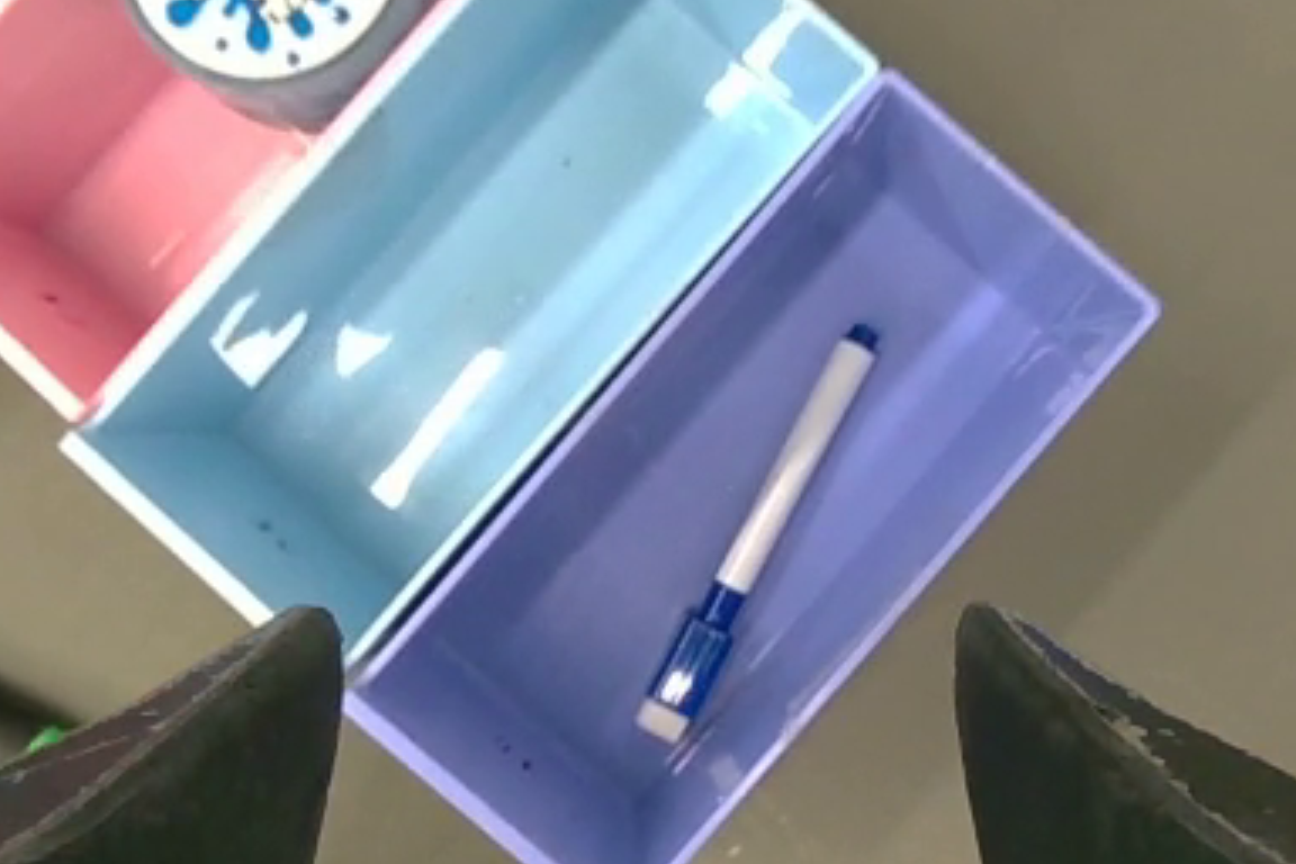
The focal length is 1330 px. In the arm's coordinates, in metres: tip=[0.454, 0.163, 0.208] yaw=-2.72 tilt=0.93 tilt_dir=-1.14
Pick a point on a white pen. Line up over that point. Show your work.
White pen: at (761, 534)
Going straight down, the gripper lands at: (664, 576)
Gap right in the image ≈ 0.025 m
Gap up in the image ≈ 0.011 m
Image right, in the arm's axes = (cos(yaw), sin(yaw)) = (cos(-2.72), sin(-2.72)) = (-0.912, -0.409)
Image up, in the arm's axes = (-sin(yaw), cos(yaw)) = (0.409, -0.912)
Move = gap right × image right + gap up × image up = 0.025 × (-0.912, -0.409) + 0.011 × (0.409, -0.912) = (-0.018, -0.020) m
Target = tip + move = (0.454, 0.163) + (-0.018, -0.020) = (0.436, 0.143) m
Distance to move = √((-0.018)² + (-0.020)²) = 0.027 m
Lined up to begin with (within 0.02 m)? 0.027 ≥ 0.02, so no
